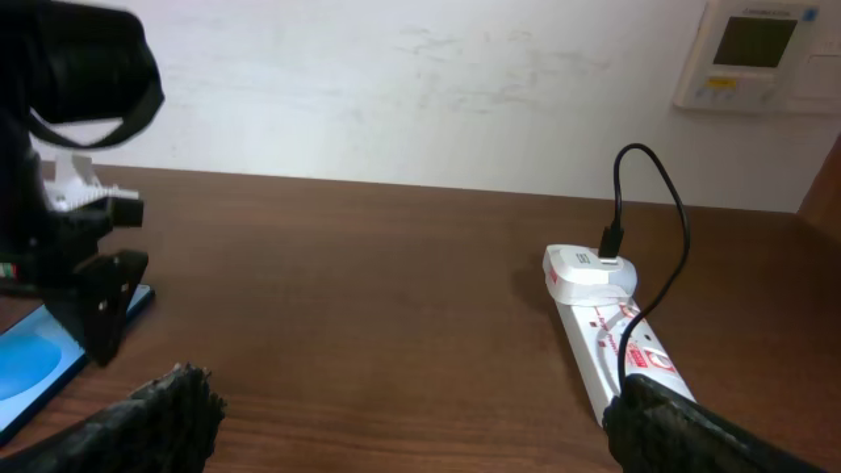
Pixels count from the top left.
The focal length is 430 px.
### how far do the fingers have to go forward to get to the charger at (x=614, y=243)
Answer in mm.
253

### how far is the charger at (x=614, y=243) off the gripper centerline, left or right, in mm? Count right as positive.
165

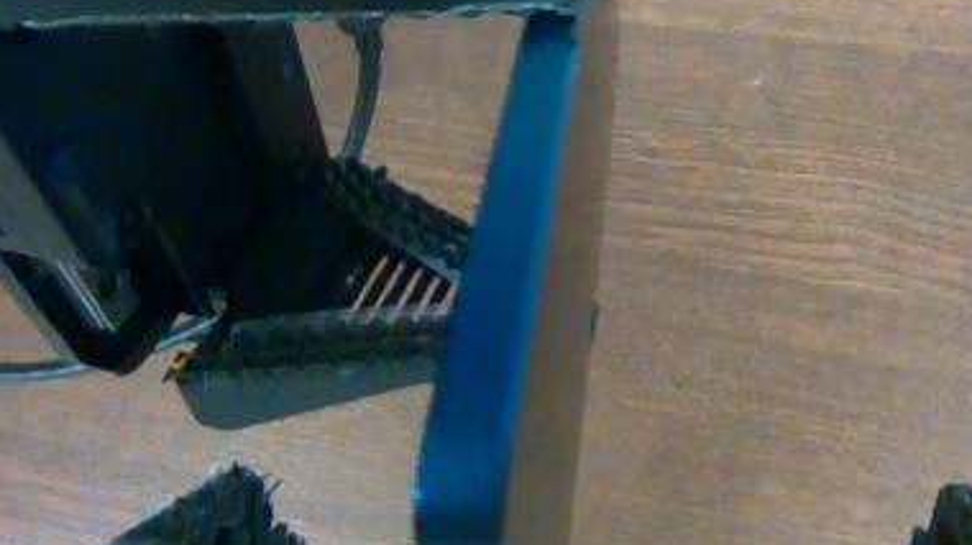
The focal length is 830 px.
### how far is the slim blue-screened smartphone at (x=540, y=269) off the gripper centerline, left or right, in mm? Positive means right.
-6

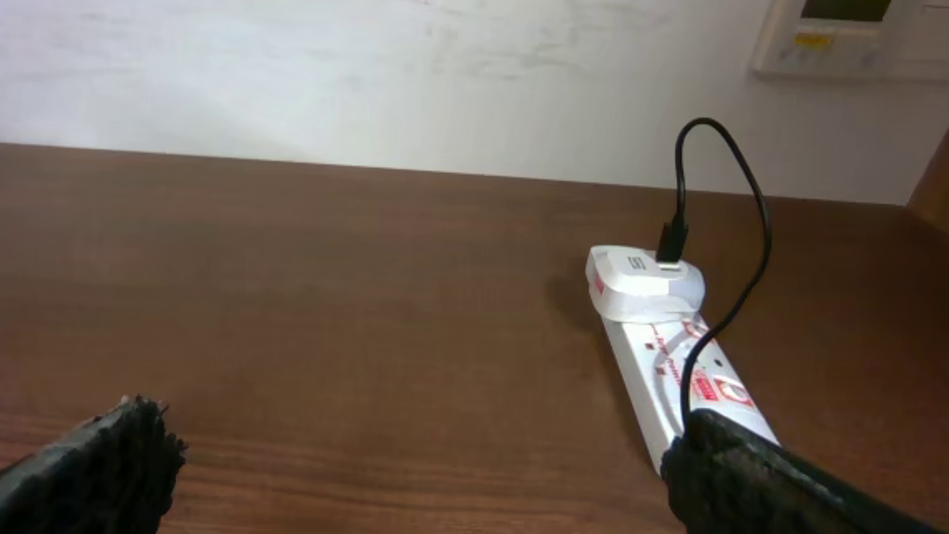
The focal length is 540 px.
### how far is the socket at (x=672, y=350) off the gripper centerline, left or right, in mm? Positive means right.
152

